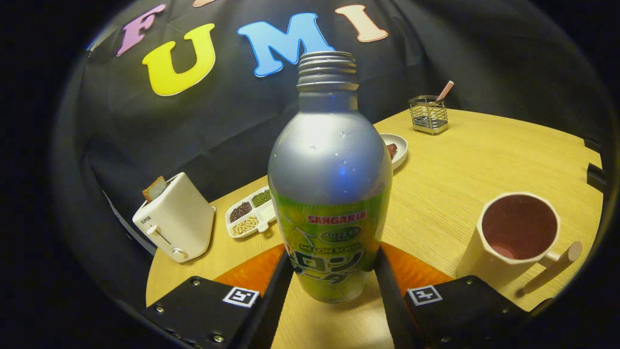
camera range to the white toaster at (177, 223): 0.308m
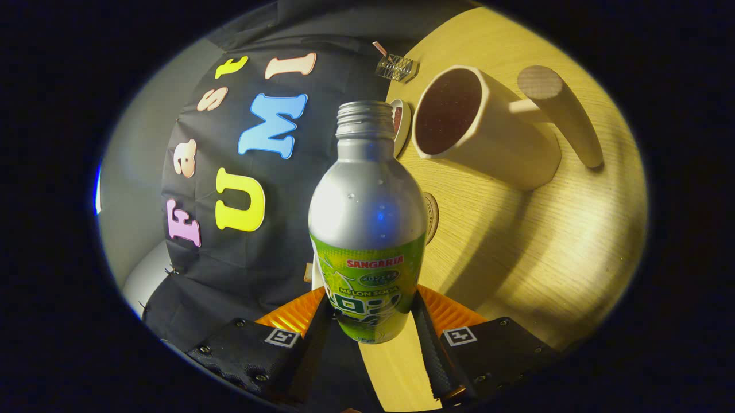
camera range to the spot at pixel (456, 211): 0.239m
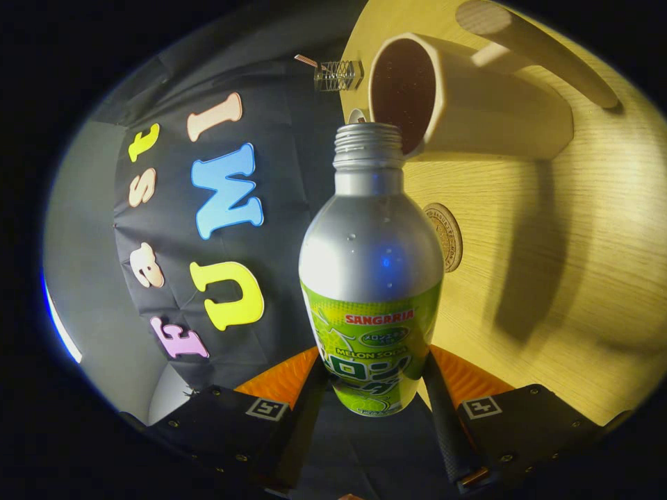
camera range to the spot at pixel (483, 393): 0.065m
